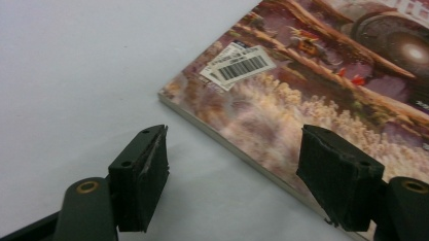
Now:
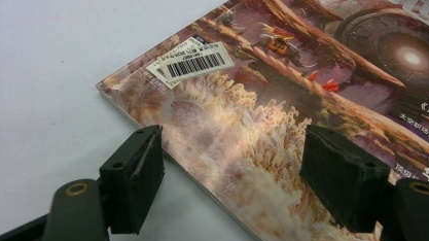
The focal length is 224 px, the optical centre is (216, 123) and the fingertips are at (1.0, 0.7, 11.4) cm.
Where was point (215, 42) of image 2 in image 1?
[254, 46]
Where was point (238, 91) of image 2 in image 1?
[284, 89]
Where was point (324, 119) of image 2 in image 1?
[359, 110]
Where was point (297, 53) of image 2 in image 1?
[324, 52]
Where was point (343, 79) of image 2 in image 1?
[366, 74]
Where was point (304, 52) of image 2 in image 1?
[329, 51]
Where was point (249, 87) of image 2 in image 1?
[292, 85]
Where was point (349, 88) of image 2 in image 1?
[372, 81]
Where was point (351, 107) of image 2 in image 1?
[377, 98]
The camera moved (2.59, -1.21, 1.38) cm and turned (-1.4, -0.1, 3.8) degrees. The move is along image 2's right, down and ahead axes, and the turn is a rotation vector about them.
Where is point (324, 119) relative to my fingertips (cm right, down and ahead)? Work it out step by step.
In image 1: (359, 110)
Lens distortion: small
Without the rotation = (359, 110) rotated by (1.4, 0.1, -3.8) degrees = (359, 95)
Shift in x = 359 - 324 = 35 px
Pixels from centre = 359 - 216 = 143 px
Depth = (focal length * move right - pixels from centre * move ahead) / shift = (224 * 2.59 - 143 * 1.38) / 35 = (580.16 - 197.34) / 35 = 382.82 / 35 = 10.9 cm
Right of the camera = (x - centre x) * depth / focal length = (324 - 216) * 10.9 / 224 = 5.3 cm
Down from the camera = (y - centre y) * depth / focal length = (119 - 123) * 10.9 / 224 = -0.2 cm
From the fingertips = (right, down, depth) - fingertips = (5.3, -0.2, 10.9) - (1.0, 0.7, 11.4) = (4.3, -0.9, -0.5) cm
Would the fingertips close on that exact spot? maybe
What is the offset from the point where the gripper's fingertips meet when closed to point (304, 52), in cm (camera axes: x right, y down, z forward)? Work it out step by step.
In image 1: (329, 51)
Lens distortion: too large to triangulate
Depth ~ 14.4 cm
Right of the camera = (x - centre x) * depth / focal length = (304 - 216) * 14.4 / 224 = 5.7 cm
Down from the camera = (y - centre y) * depth / focal length = (52 - 123) * 14.4 / 224 = -4.6 cm
From the fingertips = (right, down, depth) - fingertips = (5.7, -4.6, 14.4) - (1.0, 0.7, 11.4) = (4.7, -5.3, 3.0) cm
Would the fingertips close on that exact spot? no
